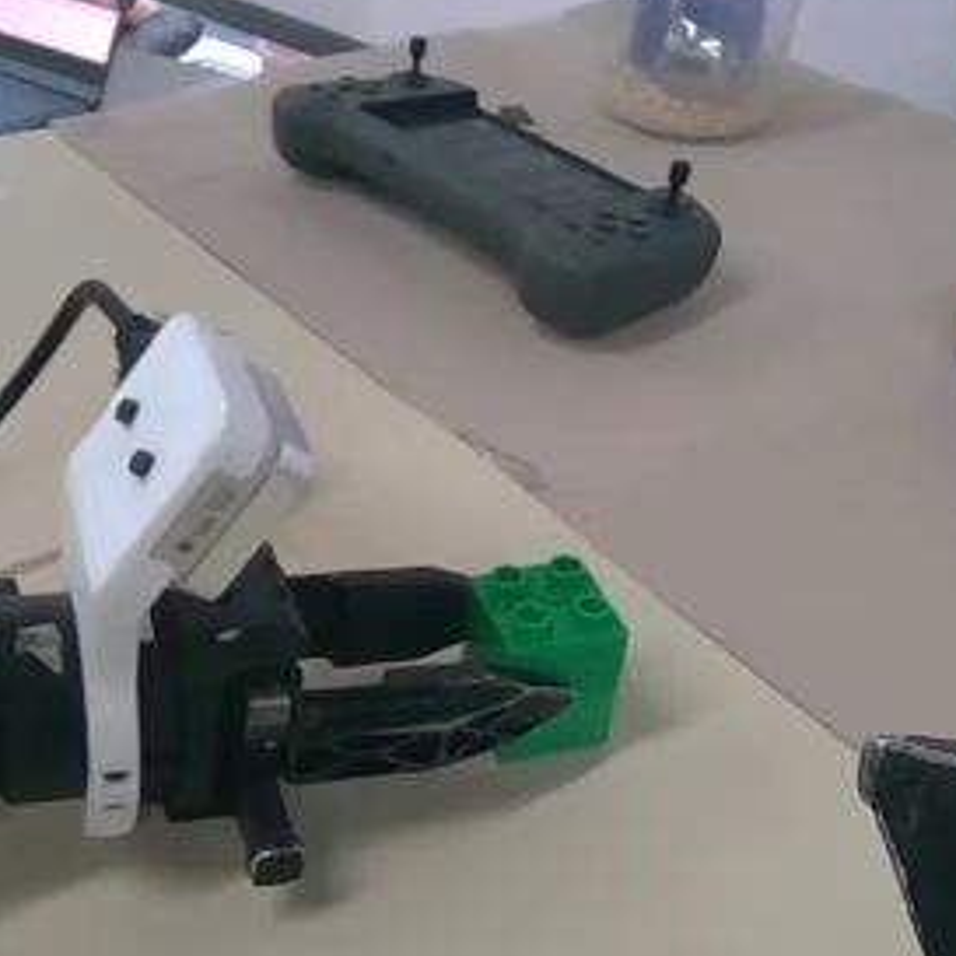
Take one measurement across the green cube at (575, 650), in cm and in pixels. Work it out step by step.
Real span ~ 3.1 cm
Endpoints: (497, 665), (625, 642)
Span in the image = sqrt((625 - 497)**2 + (665 - 642)**2) = 130 px
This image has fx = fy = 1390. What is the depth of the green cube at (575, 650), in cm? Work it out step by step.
Depth = focal length * real span / span in the image = 1390 * 3.1 / 130 = 33.1 cm
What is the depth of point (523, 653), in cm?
32.8
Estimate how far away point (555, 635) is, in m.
0.332
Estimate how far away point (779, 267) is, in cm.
57.2
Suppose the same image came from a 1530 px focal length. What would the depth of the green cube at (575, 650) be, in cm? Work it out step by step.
Depth = focal length * real span / span in the image = 1530 * 3.1 / 130 = 36.5 cm
